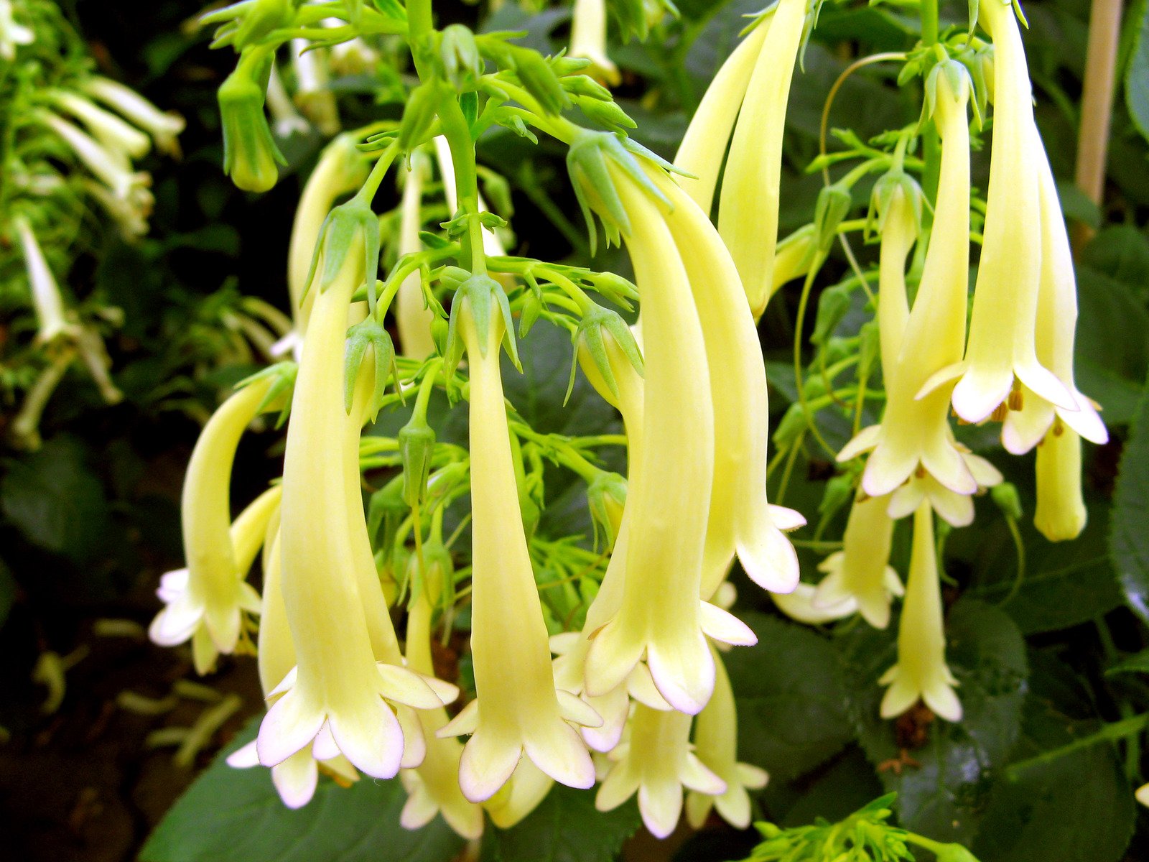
Looking at this picture, how long is the curved flower tube near [668, 491] in inches? Digits only. 1.7
Estimate the camera's range to the curved flower tube near [668, 491]. (Unit: inches) Digits only. 3.9
